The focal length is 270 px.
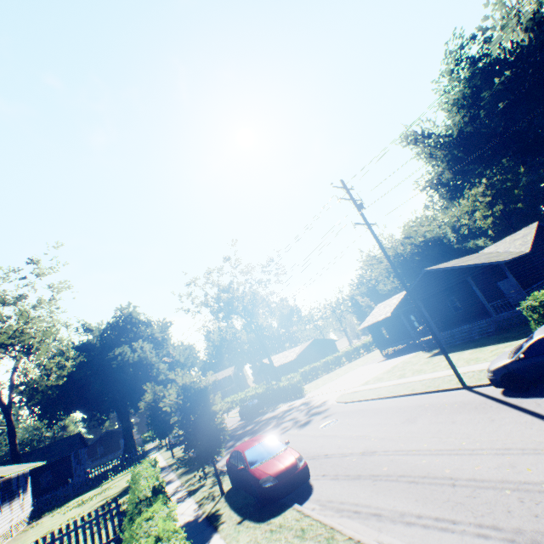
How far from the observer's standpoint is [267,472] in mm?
9078

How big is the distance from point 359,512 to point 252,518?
11.9ft

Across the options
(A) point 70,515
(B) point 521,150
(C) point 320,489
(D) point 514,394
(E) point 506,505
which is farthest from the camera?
(B) point 521,150

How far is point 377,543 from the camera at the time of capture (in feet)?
17.5

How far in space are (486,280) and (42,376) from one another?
5190cm

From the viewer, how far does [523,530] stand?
447 centimetres

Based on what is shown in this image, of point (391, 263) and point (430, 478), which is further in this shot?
point (391, 263)

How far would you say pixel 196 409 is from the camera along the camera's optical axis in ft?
39.2

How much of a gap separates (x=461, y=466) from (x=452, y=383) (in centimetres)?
729

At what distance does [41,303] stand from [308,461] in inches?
1489

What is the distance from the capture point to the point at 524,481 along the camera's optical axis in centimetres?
545

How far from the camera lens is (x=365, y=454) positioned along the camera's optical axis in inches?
381

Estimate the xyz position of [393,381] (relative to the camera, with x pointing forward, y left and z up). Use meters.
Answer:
(18.77, -8.42, -7.54)

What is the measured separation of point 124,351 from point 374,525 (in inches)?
1975

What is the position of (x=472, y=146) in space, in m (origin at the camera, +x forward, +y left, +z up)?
(41.06, -30.22, 18.93)

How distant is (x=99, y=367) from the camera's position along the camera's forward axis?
149ft

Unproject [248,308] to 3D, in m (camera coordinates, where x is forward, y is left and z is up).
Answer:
(42.97, 3.69, -5.84)

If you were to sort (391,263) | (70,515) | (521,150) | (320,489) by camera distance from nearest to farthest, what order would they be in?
(320,489)
(391,263)
(70,515)
(521,150)

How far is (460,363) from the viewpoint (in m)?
16.4

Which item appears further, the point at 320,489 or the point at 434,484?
the point at 320,489

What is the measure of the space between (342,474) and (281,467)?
202 cm

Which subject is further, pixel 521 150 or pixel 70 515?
pixel 521 150

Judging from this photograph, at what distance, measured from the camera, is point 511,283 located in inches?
939
